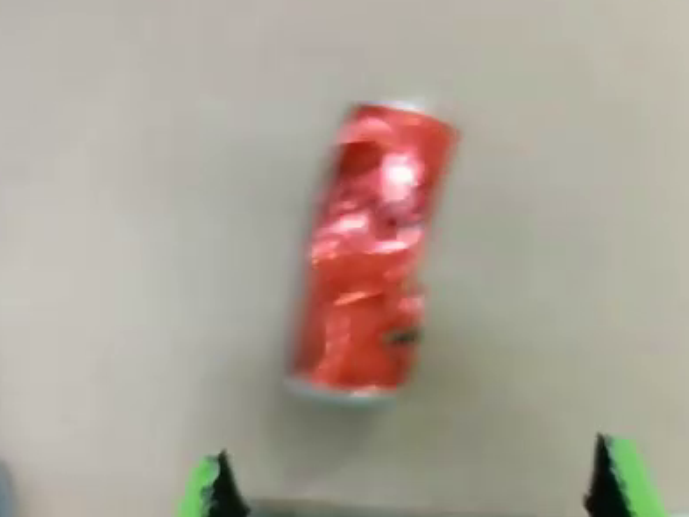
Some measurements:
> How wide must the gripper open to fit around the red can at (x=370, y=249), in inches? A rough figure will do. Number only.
2
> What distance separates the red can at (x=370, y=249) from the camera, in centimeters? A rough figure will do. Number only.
27
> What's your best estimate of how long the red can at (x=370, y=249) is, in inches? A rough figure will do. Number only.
5
